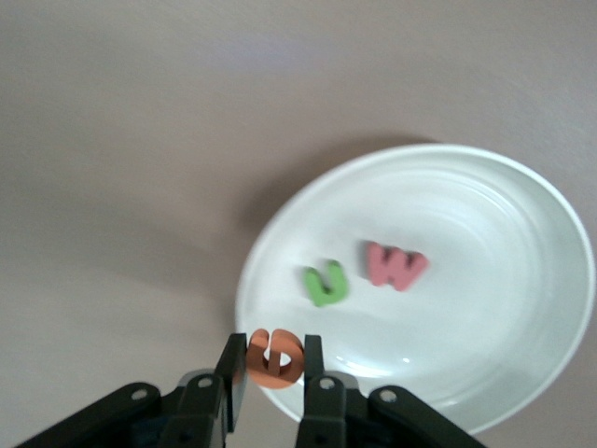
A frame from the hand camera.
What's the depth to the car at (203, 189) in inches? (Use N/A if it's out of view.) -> N/A
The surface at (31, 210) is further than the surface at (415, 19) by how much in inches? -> Roughly 1.2 inches.
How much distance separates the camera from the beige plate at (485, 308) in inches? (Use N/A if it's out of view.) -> Roughly 8.9 inches.
